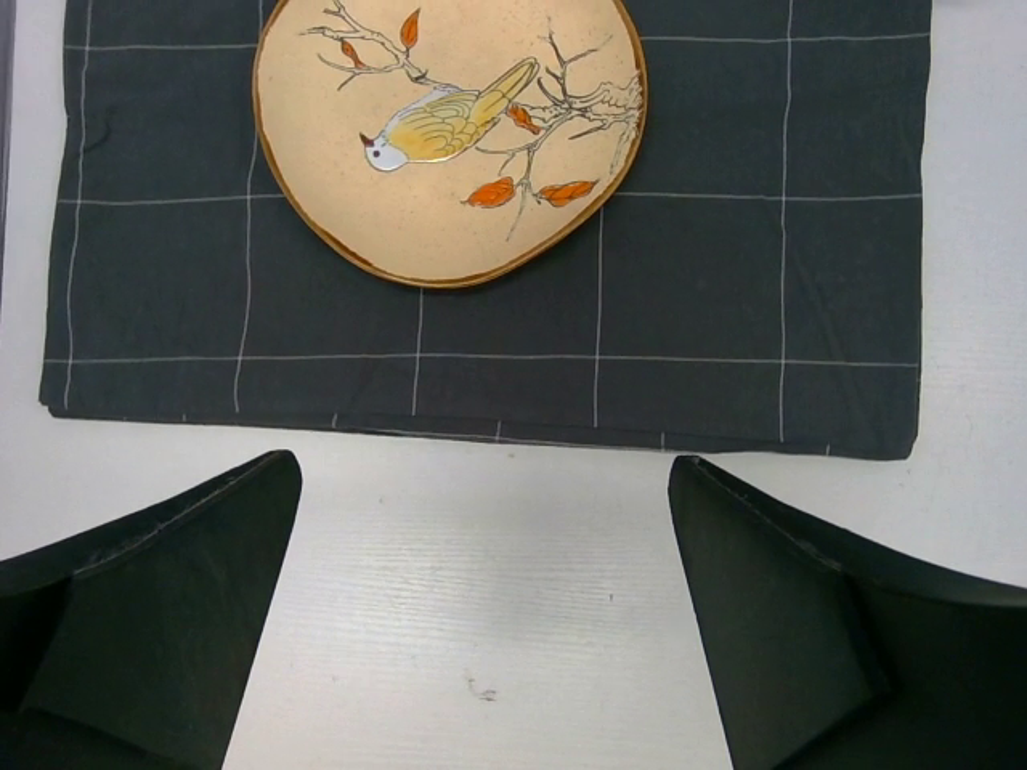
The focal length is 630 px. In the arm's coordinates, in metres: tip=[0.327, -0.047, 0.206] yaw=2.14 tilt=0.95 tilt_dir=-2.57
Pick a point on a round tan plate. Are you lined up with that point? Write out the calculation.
Round tan plate: pixel (451, 145)
Going straight down, the gripper lands at: (501, 450)
Error right in the image ≈ -0.026 m
Error up in the image ≈ 0.162 m
Image right, in the arm's axes = (cos(yaw), sin(yaw)) = (cos(2.14), sin(2.14)) = (-0.539, 0.842)
Image up, in the arm's axes = (-sin(yaw), cos(yaw)) = (-0.842, -0.539)
Move = error right × image right + error up × image up = -0.026 × (-0.539, 0.842) + 0.162 × (-0.842, -0.539) = (-0.122, -0.109) m
New position = tip + move = (0.327, -0.047) + (-0.122, -0.109) = (0.205, -0.156) m
Distance to move = √((-0.122)² + (-0.109)²) = 0.164 m
Lined up (within 0.02 m)? 0.164 ≥ 0.02, so no
